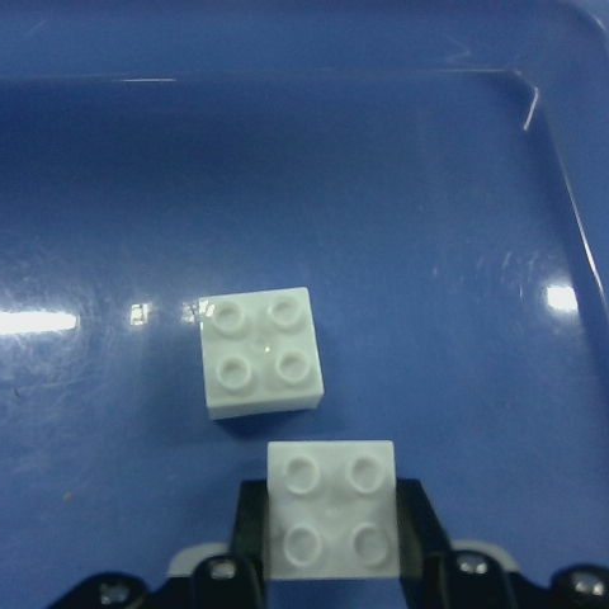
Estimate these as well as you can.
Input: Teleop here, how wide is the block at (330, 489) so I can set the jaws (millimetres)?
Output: 31mm or so.
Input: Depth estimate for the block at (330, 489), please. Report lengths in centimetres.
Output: I'd estimate 14.6cm.
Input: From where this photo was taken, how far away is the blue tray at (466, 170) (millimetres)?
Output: Roughly 213mm from the viewpoint.
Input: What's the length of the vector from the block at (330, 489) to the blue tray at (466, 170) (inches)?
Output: They're about 5.0in apart.
